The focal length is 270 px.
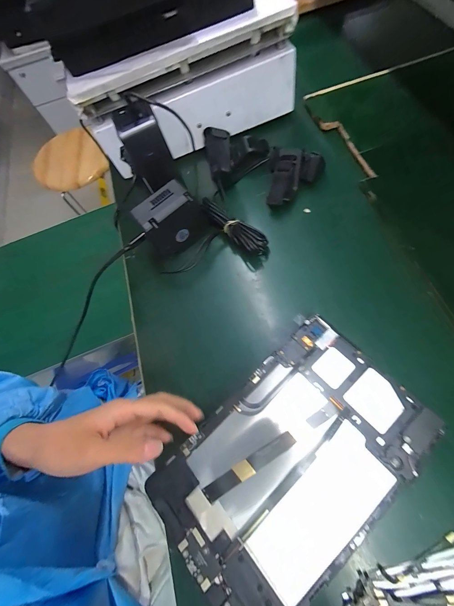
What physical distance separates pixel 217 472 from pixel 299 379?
116mm

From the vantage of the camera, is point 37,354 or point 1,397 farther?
point 37,354

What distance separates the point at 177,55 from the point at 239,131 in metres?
0.138

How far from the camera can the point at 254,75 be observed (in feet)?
1.163

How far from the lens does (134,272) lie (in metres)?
0.401

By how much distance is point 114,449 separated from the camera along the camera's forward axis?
9.26 inches

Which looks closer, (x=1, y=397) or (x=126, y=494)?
(x=1, y=397)

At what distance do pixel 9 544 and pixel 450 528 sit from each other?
0.375m

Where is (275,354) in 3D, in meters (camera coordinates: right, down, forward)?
(0.051, 0.052, 0.283)

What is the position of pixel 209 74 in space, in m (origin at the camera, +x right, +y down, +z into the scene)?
(-0.023, -0.306, 0.341)

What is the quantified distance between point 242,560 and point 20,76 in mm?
1636

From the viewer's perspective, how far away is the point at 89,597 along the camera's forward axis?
27.5 centimetres

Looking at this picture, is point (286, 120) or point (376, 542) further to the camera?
point (286, 120)

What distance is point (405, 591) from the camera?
8.77 inches

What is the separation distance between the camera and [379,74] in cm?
41.5

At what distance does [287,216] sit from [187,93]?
0.717 feet

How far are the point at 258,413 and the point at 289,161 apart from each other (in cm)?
31.3

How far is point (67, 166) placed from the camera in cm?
91.5

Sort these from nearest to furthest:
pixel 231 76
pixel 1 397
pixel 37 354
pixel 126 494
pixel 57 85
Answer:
pixel 1 397, pixel 231 76, pixel 126 494, pixel 37 354, pixel 57 85

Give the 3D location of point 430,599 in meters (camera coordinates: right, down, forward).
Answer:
(0.159, 0.229, 0.218)

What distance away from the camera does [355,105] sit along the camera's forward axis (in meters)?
0.399

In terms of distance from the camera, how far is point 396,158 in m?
0.351

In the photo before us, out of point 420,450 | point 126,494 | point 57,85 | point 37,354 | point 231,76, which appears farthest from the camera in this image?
point 57,85
